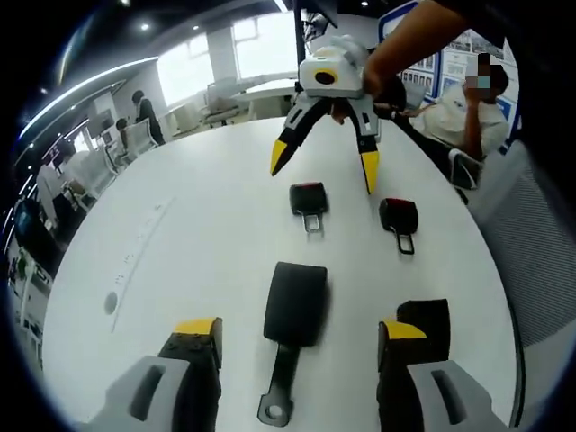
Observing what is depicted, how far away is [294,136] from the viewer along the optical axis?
0.239m

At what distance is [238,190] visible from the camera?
313 millimetres

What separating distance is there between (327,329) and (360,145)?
0.209 m

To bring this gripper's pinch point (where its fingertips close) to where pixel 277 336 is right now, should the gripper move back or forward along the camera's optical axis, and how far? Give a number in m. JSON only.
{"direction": "forward", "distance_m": 0.029}

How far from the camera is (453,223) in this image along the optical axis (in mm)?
229

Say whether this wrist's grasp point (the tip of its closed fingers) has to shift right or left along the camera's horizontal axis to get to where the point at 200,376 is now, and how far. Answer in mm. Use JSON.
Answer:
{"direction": "left", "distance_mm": 44}

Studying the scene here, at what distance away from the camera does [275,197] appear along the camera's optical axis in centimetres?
29.0

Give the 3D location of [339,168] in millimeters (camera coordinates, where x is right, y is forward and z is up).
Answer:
(78, 335, 117)

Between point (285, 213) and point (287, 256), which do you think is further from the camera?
point (285, 213)

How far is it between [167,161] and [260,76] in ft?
12.899

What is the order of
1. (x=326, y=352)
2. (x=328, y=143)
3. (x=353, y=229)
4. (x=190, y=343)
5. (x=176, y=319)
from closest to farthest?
(x=190, y=343), (x=326, y=352), (x=176, y=319), (x=353, y=229), (x=328, y=143)

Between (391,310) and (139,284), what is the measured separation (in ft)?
1.057

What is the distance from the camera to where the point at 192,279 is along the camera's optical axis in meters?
0.205

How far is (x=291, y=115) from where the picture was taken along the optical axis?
9.34 inches

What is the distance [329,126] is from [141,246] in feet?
1.808

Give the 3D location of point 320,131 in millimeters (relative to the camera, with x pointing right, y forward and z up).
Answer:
(64, 468, 273)

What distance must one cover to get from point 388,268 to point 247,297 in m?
0.157

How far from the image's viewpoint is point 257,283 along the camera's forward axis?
198mm

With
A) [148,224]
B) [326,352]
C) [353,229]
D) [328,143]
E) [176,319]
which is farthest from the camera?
[328,143]

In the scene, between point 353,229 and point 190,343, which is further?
point 353,229

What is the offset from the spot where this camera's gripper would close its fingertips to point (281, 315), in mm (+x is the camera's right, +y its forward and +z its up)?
(-17, 34, -11)

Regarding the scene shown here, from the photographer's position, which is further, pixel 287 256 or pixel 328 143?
pixel 328 143

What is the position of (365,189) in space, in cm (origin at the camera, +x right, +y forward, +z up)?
(11.0, 28.9, 6.9)

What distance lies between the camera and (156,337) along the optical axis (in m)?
0.153

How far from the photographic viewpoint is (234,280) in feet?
0.665

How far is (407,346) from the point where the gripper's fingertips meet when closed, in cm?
6.8

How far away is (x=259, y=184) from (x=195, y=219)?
12.4cm
